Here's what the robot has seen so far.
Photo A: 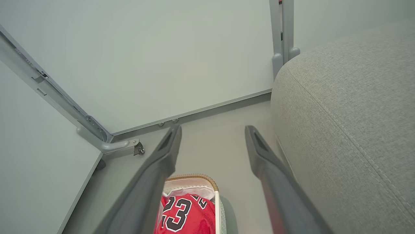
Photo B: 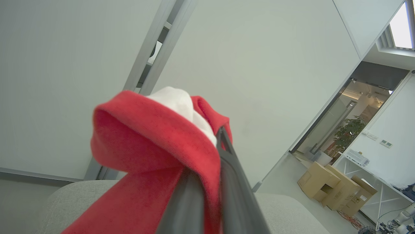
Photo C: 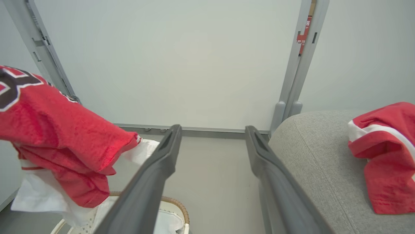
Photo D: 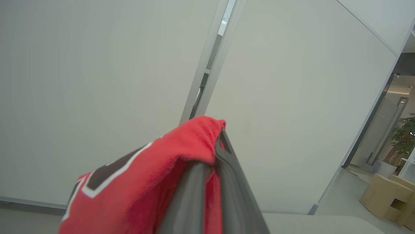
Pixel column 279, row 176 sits 34.3 inches from the camera.
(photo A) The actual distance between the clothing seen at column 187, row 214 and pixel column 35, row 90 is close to 28.9 inches.
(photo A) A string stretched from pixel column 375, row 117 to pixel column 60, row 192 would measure 36.4 inches.
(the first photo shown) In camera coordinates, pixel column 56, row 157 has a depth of 23.7 inches.
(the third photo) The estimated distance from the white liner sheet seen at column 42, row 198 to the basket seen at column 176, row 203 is 10.7 inches.
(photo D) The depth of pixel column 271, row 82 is 27.5 inches.
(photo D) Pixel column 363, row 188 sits 96.6 inches from the camera.
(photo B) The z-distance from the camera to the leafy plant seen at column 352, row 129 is 143.0 inches.
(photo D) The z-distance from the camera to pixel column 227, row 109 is 26.7 inches.
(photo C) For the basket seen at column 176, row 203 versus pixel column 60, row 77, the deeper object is pixel column 60, row 77.
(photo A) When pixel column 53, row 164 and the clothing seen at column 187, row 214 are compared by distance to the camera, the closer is the clothing seen at column 187, row 214.
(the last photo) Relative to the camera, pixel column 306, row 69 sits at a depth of 28.6 inches.
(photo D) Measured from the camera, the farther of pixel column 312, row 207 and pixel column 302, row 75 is pixel column 312, row 207.
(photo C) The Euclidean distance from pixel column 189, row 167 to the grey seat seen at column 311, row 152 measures 19.2 inches.
